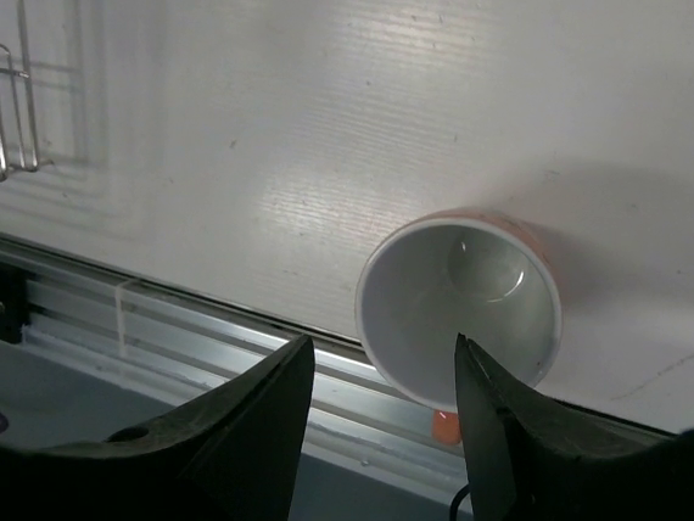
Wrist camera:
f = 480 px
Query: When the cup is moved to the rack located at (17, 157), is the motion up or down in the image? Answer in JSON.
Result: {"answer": "up"}
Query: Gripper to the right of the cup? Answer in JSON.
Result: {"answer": false}
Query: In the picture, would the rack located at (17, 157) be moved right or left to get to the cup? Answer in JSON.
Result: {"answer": "right"}
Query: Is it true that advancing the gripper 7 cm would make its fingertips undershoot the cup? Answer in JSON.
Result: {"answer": true}
